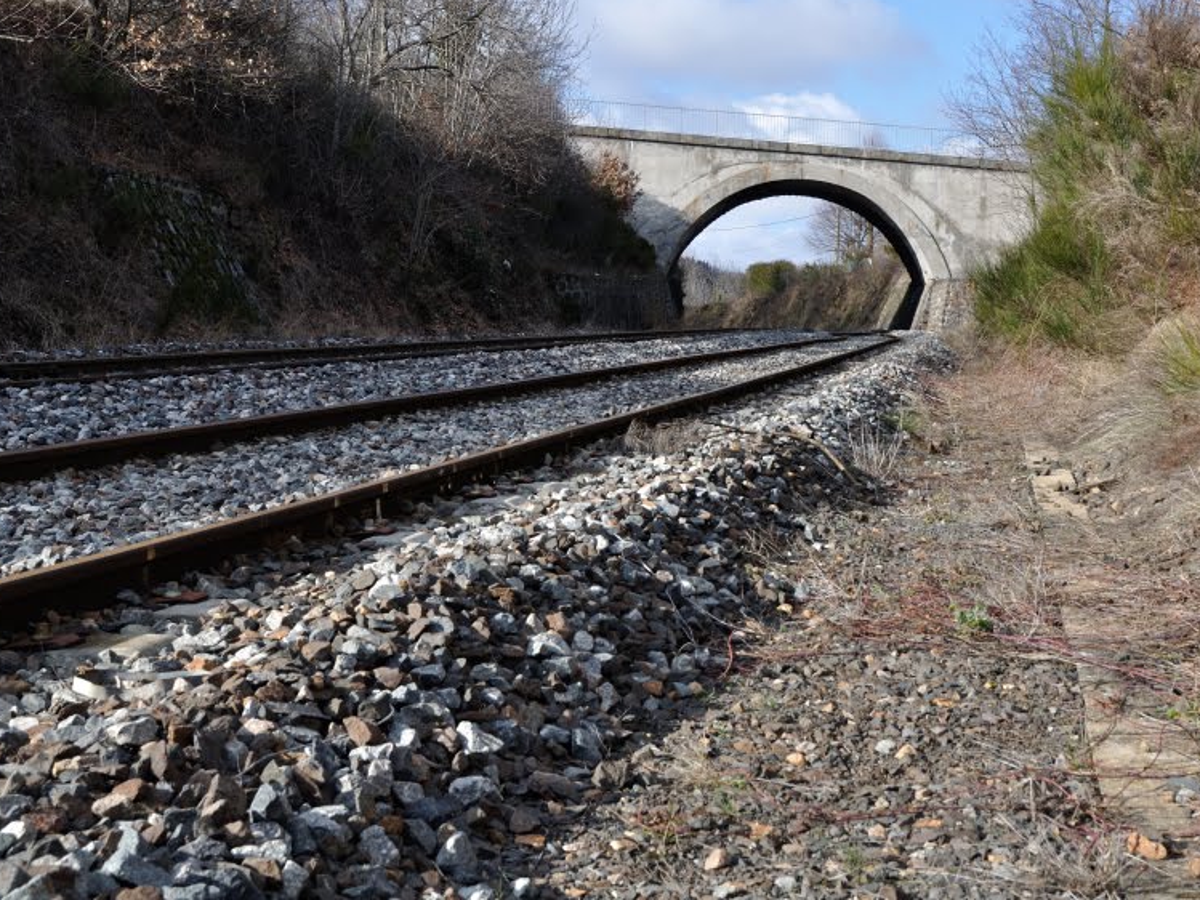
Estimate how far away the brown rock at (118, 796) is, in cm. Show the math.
Edges: (98, 815), (143, 781)
Real size ≈ 11.4 cm
Size in pixels = √((143 - 98)² + (815 - 781)²) = 56 px
Focal length ≈ 1200 px
Depth = focal length · real size / size in pixels = 1200 · 11.4 / 56 = 244.3 cm
